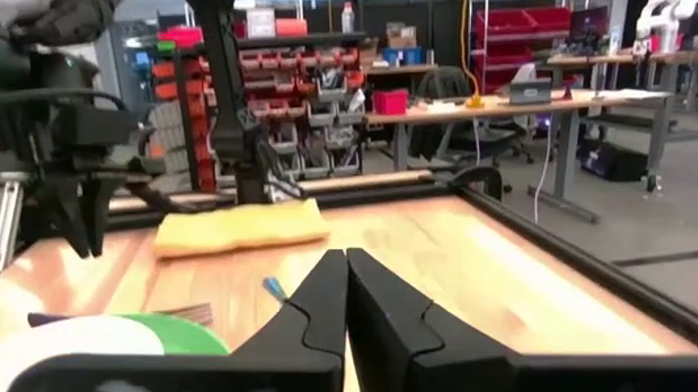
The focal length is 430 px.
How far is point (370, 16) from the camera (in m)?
4.226
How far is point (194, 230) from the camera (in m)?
0.627
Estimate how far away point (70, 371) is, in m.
0.035
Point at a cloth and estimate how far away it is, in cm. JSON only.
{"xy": [249, 226], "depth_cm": 62.9}
